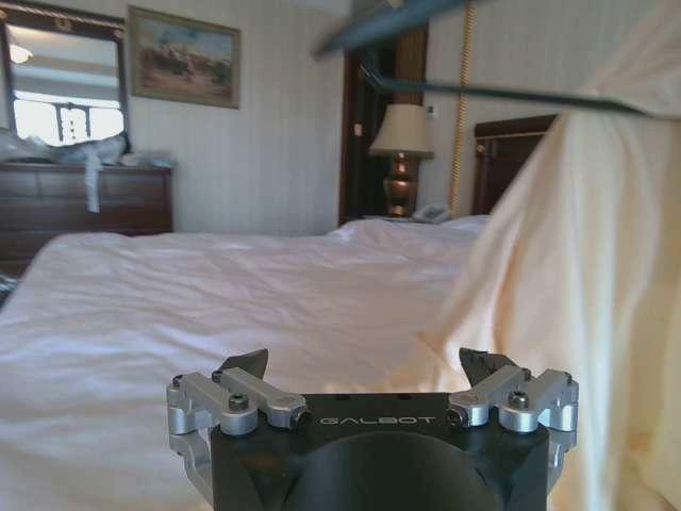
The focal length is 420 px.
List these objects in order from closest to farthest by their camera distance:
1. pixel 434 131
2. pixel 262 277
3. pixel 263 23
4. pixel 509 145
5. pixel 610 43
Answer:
1. pixel 262 277
2. pixel 610 43
3. pixel 509 145
4. pixel 434 131
5. pixel 263 23

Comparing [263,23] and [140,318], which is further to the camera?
[263,23]

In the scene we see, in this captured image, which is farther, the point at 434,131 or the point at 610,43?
the point at 434,131

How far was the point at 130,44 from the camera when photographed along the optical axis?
119.17 inches

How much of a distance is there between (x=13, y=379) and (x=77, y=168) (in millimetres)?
2587

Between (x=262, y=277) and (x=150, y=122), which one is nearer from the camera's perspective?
(x=262, y=277)

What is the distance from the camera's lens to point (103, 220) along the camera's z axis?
9.000 feet

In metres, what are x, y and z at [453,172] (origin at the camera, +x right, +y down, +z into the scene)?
(0.712, -0.568, 2.694)

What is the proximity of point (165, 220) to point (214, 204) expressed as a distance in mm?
664

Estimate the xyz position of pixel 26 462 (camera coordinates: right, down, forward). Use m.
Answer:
(-0.263, 0.167, 0.346)

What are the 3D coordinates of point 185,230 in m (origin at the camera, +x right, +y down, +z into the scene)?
(-1.305, -0.257, 3.472)

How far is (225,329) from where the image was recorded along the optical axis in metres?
0.655

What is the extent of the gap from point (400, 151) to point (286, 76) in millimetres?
1604

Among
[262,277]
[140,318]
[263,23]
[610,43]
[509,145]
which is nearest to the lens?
[140,318]

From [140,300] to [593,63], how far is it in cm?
211.7

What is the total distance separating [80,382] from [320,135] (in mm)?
3648

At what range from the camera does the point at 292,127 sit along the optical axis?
3.742 metres

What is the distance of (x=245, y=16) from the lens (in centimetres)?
338.2

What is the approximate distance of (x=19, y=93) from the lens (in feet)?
9.024

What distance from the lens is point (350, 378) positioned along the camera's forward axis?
1.783 feet

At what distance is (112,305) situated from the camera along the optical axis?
2.471ft

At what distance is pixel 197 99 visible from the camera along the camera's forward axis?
3318 millimetres

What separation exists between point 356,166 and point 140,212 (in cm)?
195.7
